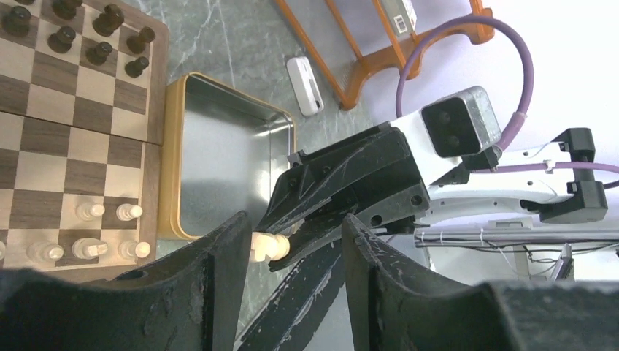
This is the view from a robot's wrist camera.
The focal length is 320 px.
From where the picture was taken, the surface at (x=299, y=23) is about 580 millimetres away.
Out of the surface at (x=496, y=199) and the surface at (x=263, y=258), the one further from the camera is the surface at (x=496, y=199).
The scene depth at the surface at (x=508, y=60) is 675 millimetres.
